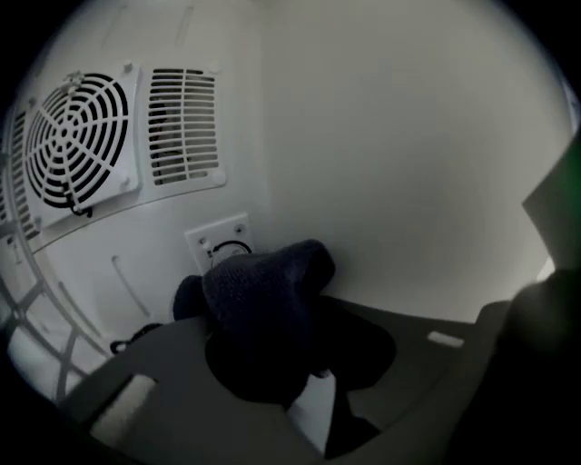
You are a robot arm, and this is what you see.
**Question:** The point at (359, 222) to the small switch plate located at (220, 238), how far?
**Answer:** The distance is about 4.0in.

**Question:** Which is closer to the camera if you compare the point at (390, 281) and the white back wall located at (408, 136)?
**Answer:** The white back wall located at (408, 136) is closer.

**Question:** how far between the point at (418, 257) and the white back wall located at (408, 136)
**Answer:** Around 2.4in.

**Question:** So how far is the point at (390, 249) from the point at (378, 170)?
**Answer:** Around 1.7in.

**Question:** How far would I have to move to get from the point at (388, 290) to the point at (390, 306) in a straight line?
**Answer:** Somewhere around 0.5in.

